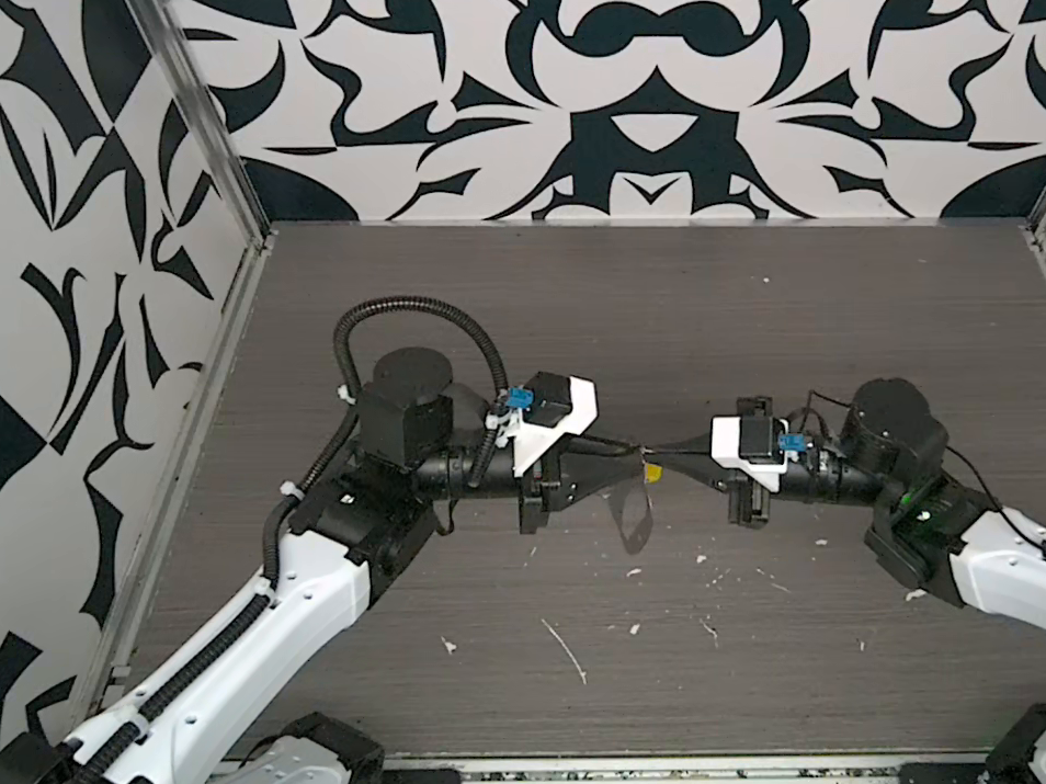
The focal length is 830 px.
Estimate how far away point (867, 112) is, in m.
1.14
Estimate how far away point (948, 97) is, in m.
1.12
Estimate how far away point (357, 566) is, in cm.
54.8
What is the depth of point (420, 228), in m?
1.22
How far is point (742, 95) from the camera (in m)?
1.11
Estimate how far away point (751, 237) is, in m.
1.27
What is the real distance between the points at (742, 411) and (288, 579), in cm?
35.0
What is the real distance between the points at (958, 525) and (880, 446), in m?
0.08
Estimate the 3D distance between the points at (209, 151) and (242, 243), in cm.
17.7
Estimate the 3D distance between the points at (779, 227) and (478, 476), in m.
0.79
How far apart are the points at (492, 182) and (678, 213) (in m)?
0.28
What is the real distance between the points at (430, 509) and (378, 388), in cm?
9.9
